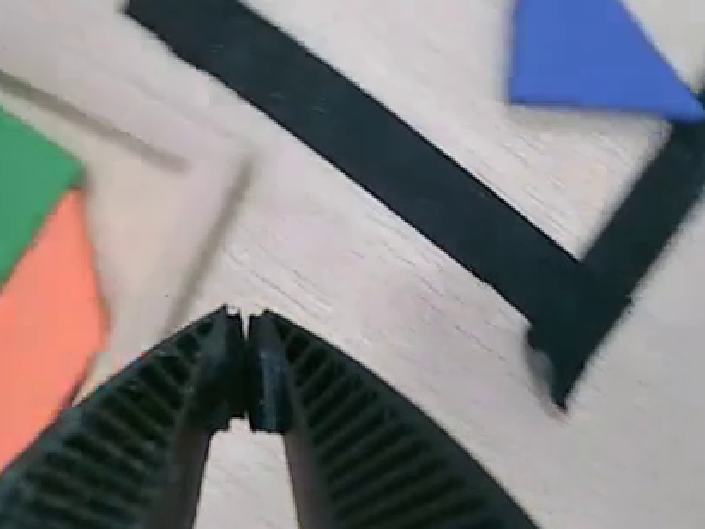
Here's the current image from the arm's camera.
How far does the camera sit from the point at <136, 497>? Tell me briefly.
I'd estimate 3.5 in.
Is the point at <386, 146> in excess of 4.3 in from the lens?
yep
Let me know the depth of the dark-blue triangle at <580, 11>. Tell me briefly.
The dark-blue triangle at <580, 11> sits about 7.1 in away.
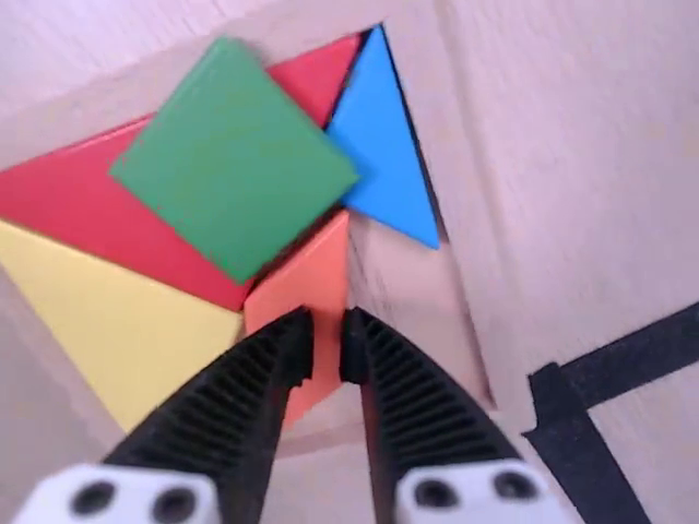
How far does the camera sit from the red triangle at <89, 213>? Tell me briefly.
I'd estimate 4.6 in.
Is the light blue triangle at <382, 164> in excess of 3.1 in from the lens?
yep
Let me know the depth of the green square at <232, 174>. Tell me briefly.
The green square at <232, 174> sits about 4.1 in away.
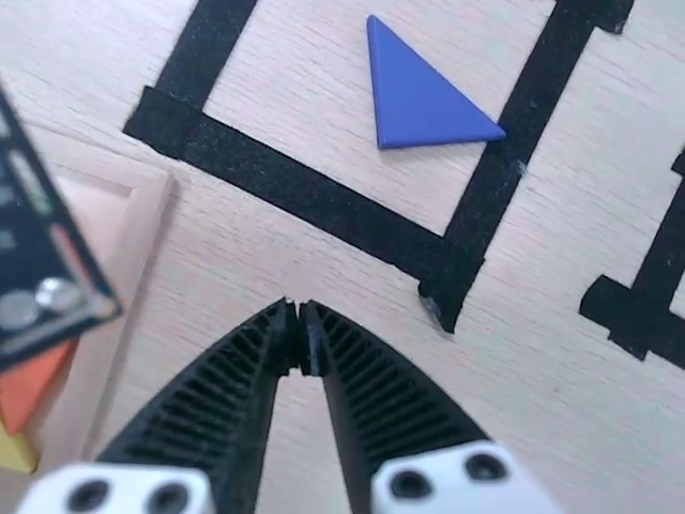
How far does the camera sit from the darker blue triangle at <423, 102>? Tell me briefly.
I'd estimate 6.9 in.
Is the point at <72, 64> in excess of 10 in from the lens?
nope
Let me know the depth of the black tape square at <322, 209>. Tell me briefly.
The black tape square at <322, 209> sits about 7.1 in away.
